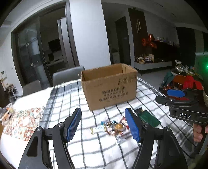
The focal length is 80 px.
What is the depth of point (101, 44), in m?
1.29
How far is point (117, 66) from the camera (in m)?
0.43
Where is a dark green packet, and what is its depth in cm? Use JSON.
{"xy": [149, 118], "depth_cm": 24.5}
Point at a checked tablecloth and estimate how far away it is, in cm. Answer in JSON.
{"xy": [72, 99], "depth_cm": 46.5}
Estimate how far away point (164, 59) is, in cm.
232.5
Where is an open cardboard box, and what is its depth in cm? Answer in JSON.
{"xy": [109, 86], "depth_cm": 30.5}
